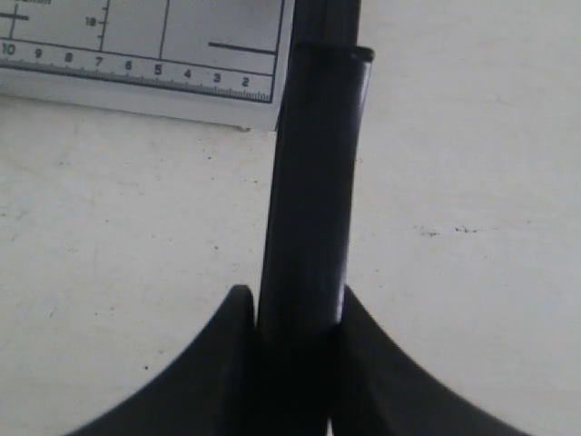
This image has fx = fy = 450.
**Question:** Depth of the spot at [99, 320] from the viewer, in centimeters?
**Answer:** approximately 17.7 cm

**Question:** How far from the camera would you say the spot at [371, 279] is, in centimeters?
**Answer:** approximately 18.4 cm

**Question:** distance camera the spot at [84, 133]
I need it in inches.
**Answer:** approximately 7.1 in

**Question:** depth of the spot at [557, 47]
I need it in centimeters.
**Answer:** approximately 19.4 cm

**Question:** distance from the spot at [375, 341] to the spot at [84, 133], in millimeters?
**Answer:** approximately 148 mm

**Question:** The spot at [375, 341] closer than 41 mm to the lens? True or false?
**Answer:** false

